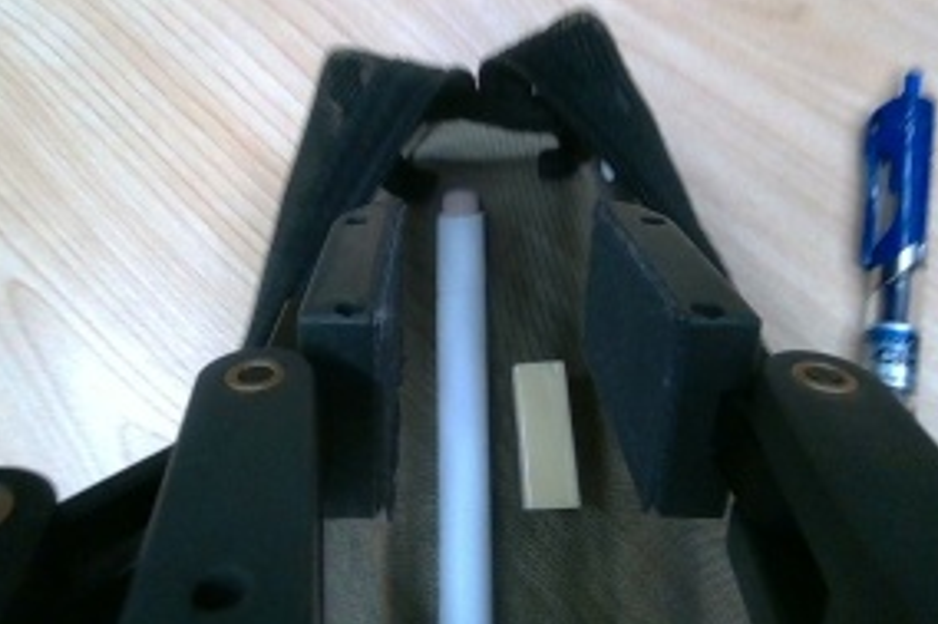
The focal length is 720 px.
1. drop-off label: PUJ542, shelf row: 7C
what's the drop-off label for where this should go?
PUJ542
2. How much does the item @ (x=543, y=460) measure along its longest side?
roughly 0.031 meters
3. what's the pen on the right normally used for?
writing
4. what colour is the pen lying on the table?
the pen is blue.
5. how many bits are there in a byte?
eight
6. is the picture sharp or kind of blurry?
kind of blurry
